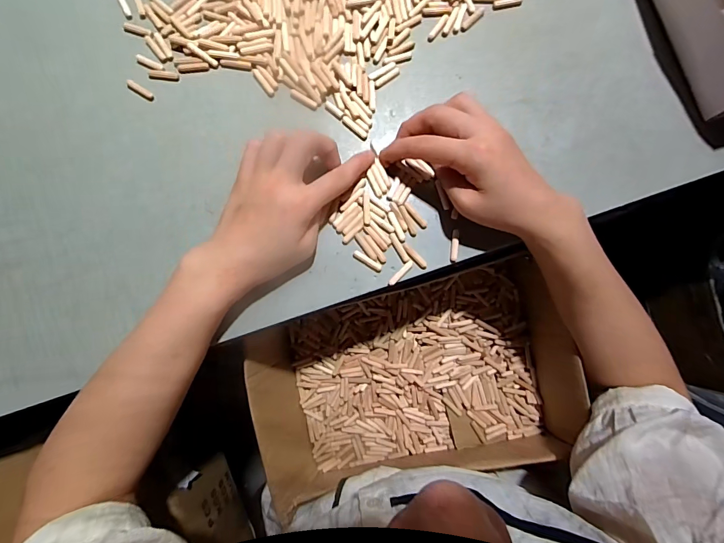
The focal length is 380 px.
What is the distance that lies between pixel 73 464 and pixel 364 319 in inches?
12.54

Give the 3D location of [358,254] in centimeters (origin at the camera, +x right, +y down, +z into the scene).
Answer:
(-0.3, -1.5, 35.4)

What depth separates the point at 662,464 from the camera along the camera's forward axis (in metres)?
0.283

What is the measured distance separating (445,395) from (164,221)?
0.383 metres

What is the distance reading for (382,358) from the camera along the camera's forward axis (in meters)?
0.493

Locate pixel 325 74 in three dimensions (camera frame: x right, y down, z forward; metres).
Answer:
(-0.035, -0.186, 0.359)

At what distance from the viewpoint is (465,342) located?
1.588 ft

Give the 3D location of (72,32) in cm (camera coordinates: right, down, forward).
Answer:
(-28.0, -23.1, 36.7)

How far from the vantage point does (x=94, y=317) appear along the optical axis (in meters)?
0.349

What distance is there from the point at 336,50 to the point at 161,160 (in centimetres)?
19.7

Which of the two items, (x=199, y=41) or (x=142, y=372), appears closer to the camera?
(x=142, y=372)

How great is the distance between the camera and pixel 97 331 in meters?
0.347

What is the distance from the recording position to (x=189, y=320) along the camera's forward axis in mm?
304

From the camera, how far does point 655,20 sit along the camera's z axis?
14.79 inches

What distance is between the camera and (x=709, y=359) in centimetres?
78.6

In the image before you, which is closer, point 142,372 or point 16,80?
point 142,372

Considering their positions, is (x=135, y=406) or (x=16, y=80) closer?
(x=135, y=406)

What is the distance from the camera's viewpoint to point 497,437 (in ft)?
1.584

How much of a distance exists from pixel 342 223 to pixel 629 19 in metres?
0.347

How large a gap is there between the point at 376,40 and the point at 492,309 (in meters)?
0.331

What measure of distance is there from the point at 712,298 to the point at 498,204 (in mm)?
754
